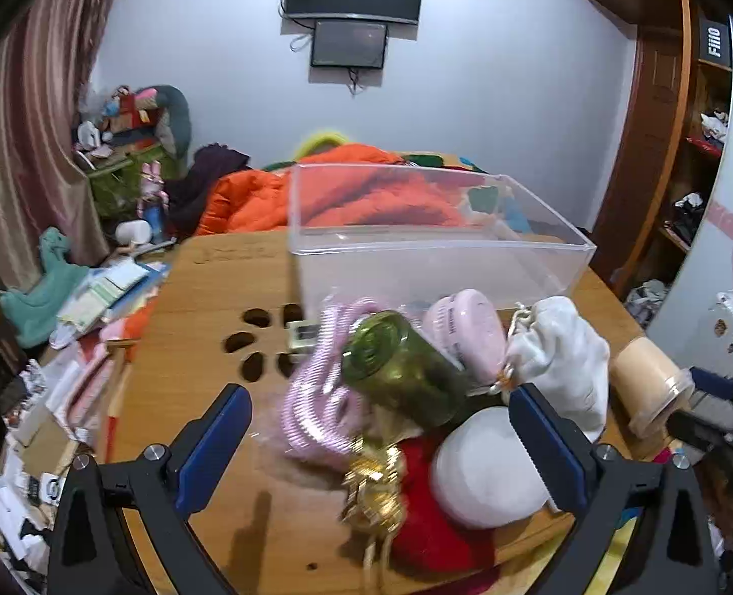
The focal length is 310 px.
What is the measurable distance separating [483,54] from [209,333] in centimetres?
201.1

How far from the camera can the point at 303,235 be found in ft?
1.04

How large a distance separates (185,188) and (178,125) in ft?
2.94

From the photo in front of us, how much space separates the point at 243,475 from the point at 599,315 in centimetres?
36.2

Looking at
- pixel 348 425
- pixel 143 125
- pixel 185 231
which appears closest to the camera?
pixel 348 425

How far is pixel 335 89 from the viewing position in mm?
1451

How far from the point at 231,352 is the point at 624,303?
1.79 m

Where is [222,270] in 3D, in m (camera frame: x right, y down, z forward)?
(-0.137, -0.026, 0.269)

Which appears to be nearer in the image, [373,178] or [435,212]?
[373,178]

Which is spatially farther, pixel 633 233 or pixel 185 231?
pixel 633 233

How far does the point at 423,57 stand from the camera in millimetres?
1343

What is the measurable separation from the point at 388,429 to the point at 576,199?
262.1 centimetres

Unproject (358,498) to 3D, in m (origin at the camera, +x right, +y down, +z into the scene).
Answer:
(-0.004, 0.080, 0.105)

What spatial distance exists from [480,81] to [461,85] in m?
0.13

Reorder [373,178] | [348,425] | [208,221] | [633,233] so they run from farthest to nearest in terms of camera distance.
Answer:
[633,233]
[208,221]
[373,178]
[348,425]

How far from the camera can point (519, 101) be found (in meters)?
1.50

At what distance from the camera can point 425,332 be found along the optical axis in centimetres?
17.8

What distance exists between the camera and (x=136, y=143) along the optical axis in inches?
45.32

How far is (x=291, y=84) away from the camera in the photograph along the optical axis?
1.40 meters

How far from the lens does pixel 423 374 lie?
0.13 meters

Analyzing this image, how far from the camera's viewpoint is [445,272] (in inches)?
8.27

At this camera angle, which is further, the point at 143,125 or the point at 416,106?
the point at 416,106

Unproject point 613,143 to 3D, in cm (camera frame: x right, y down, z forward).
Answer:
(191.0, -121.7, 160.3)
